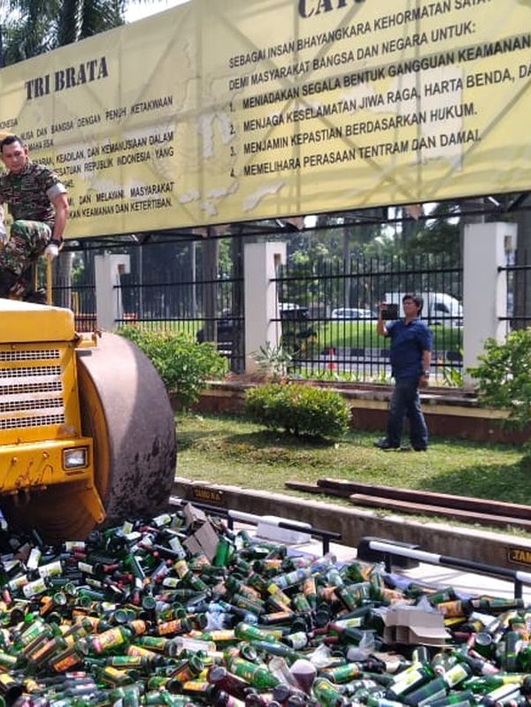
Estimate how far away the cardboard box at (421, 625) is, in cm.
479.3
